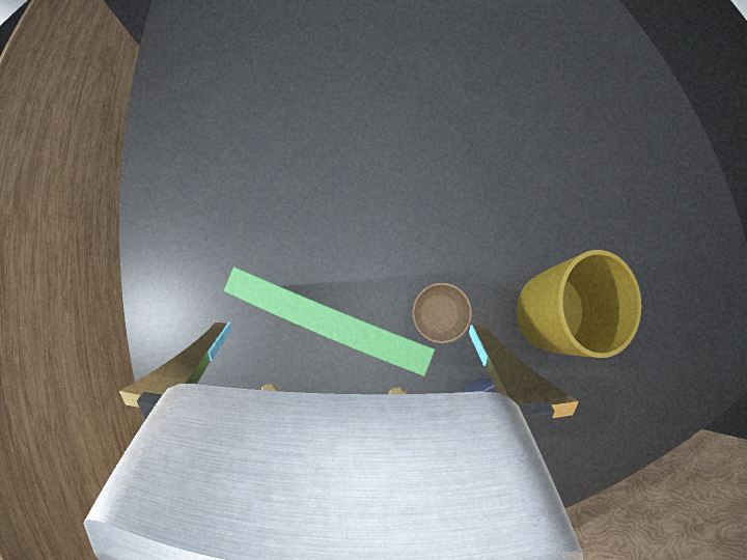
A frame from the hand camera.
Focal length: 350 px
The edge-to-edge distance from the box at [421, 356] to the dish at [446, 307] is 0.9 cm.
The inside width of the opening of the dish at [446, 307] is 6.4 cm.
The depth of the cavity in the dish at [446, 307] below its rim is 2.1 cm.
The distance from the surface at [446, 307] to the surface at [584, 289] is 18.4 cm.
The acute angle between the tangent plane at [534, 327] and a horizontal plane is 88 degrees.
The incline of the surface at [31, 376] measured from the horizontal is 90 degrees.
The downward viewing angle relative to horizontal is 81 degrees.
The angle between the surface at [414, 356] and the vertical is 90 degrees.
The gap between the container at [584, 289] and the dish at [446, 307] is 6.4 cm.
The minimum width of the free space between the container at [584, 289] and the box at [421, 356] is 12.5 cm.
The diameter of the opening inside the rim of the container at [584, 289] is 9.8 cm.
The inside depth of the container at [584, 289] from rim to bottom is 11.6 cm.
